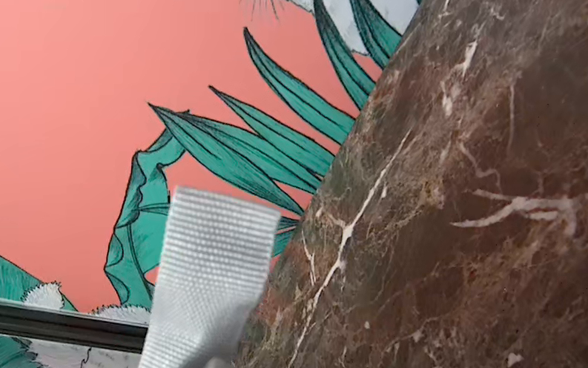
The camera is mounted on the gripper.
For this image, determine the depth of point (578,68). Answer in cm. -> 26.9 cm from the camera.
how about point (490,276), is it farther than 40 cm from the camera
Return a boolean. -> false
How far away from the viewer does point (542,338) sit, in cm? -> 25.1 cm from the camera.
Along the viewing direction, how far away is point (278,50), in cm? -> Point (278,50) sits about 47.8 cm away.
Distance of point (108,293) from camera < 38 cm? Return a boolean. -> false
